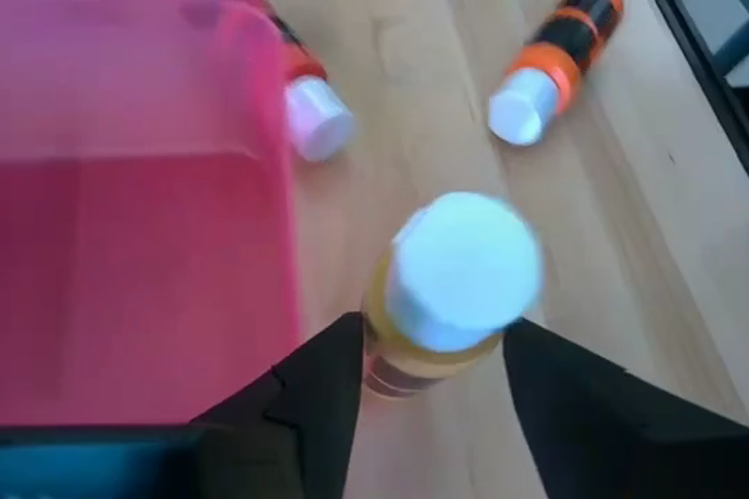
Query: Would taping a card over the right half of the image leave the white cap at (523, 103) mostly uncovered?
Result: No
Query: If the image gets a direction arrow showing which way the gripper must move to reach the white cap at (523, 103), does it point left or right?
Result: Right
